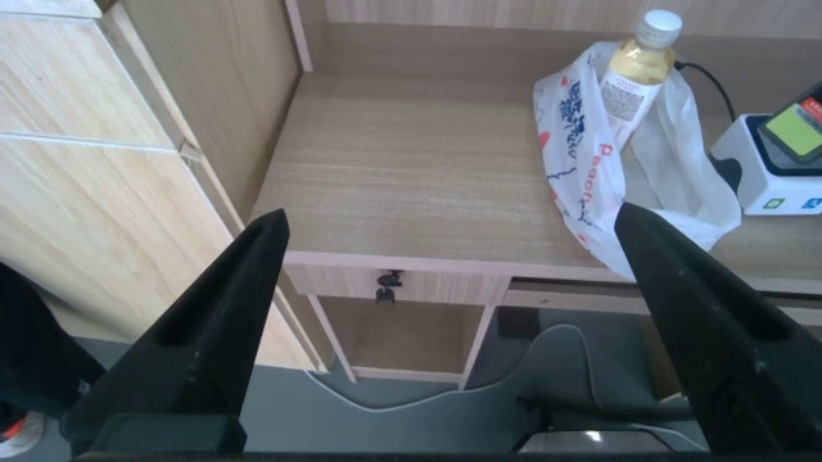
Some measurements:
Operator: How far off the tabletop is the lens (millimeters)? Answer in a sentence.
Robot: It's 398 mm up.
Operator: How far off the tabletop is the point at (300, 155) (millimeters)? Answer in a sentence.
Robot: Its height is 0 mm.
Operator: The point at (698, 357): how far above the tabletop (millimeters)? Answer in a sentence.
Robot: It's 307 mm up.
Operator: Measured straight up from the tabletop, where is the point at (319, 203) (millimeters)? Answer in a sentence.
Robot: It's 0 mm up.
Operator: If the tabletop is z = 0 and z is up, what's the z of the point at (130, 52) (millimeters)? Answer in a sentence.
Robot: Its height is 199 mm.
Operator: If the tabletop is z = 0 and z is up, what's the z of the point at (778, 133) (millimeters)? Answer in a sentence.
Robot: It's 80 mm up.
